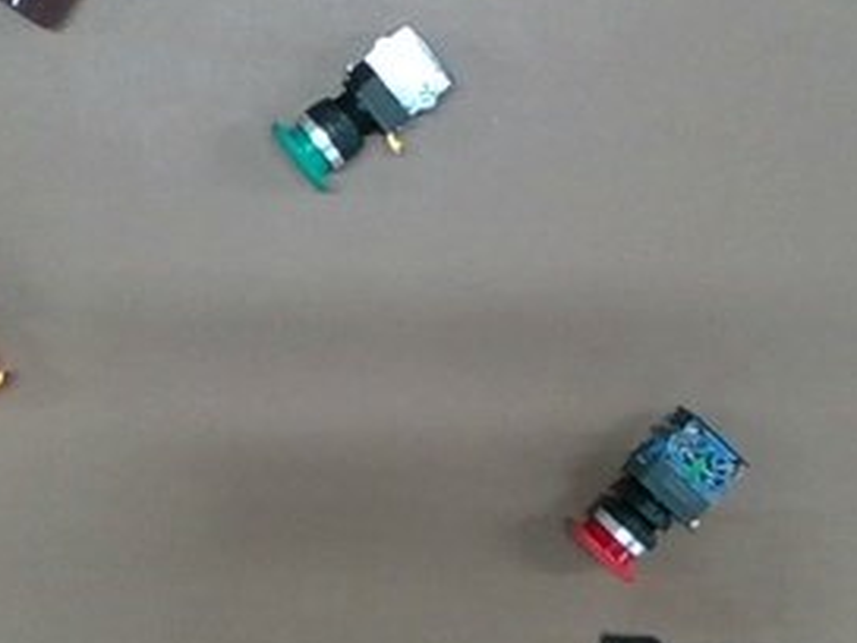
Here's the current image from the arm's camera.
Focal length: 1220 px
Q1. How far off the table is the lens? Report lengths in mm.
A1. 561

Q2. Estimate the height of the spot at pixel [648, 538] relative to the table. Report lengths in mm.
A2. 24

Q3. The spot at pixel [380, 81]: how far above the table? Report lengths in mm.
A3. 27

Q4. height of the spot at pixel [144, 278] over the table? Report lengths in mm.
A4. 0

